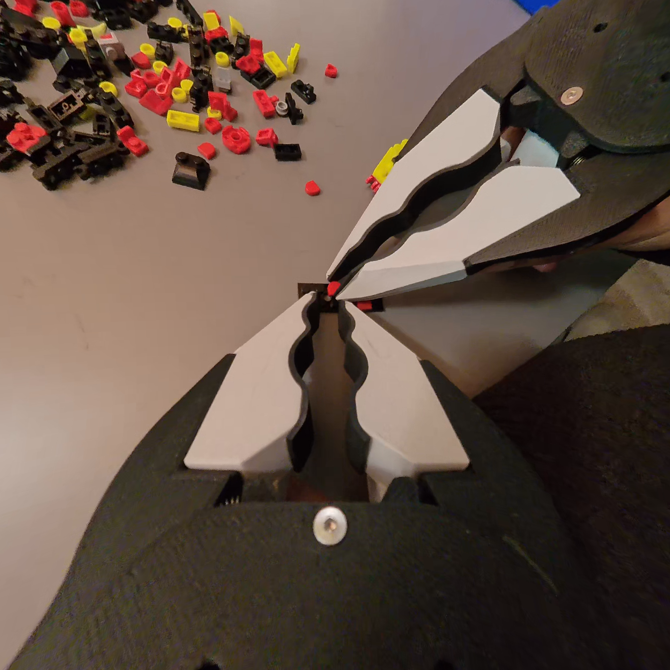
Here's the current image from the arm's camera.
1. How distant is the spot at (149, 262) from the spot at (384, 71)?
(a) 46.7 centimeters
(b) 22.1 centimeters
b
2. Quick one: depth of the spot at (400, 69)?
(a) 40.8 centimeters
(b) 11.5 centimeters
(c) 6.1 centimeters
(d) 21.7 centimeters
d
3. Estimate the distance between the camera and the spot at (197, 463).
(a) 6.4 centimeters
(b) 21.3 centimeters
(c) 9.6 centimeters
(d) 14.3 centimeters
a
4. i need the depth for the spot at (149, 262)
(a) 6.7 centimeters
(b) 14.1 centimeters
b
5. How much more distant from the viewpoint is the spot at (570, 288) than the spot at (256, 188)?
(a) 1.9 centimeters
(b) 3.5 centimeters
b
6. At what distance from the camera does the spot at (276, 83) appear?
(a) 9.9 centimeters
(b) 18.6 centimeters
b
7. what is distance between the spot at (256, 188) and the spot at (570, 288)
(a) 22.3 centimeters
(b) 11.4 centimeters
a
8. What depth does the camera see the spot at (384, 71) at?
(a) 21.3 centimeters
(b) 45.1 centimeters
a
